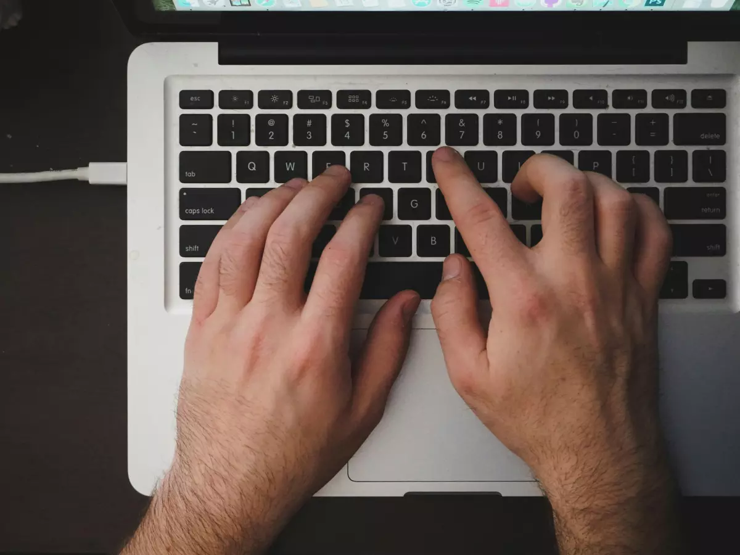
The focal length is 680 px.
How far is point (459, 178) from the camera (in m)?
0.326
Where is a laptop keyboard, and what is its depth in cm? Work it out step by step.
Location: (489, 145)
Edges: (179, 159), (725, 168)
Size in pixels = sqrt((725 - 179)^2 + (168 - 159)^2) = 546 px
True size ≈ 27.2 cm
Distance from the camera = focal length * true size / size in pixels = 680 * 27.2 / 546 = 33.9 cm
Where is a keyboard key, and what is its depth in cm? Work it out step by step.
Location: (694, 203)
Edges: (663, 203), (724, 203)
Size in pixels = 724 - 663 = 61 px
True size ≈ 3.1 cm
Distance from the camera = focal length * true size / size in pixels = 680 * 3.1 / 61 = 34.6 cm
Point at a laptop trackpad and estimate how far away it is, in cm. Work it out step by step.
Location: (431, 430)
Edges: (357, 338), (528, 480)
Size in pixels = sqrt((528 - 357)^2 + (480 - 338)^2) = 222 px
True size ≈ 11.2 cm
Distance from the camera = focal length * true size / size in pixels = 680 * 11.2 / 222 = 34.3 cm
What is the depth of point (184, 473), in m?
0.336
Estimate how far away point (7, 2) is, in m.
0.352
